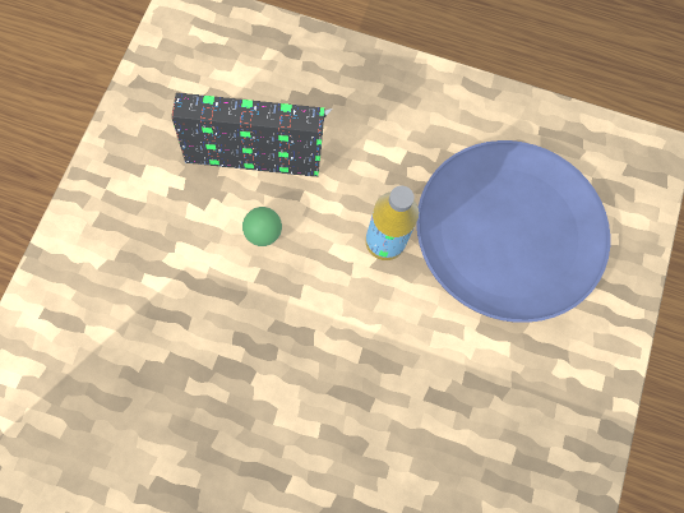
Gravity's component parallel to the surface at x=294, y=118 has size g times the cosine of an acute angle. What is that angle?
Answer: 90°
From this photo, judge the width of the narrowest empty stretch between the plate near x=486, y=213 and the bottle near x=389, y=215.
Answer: 1.4 cm
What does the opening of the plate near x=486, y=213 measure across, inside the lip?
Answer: 26.9 cm
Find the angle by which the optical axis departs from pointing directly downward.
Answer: 18°
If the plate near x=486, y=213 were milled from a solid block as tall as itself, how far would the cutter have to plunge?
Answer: 1.8 cm
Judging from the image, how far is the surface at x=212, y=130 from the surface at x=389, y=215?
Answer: 26.8 cm
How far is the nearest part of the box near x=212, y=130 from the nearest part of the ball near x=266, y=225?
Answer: 6.9 cm
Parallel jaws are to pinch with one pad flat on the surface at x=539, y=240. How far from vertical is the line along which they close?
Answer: 0°
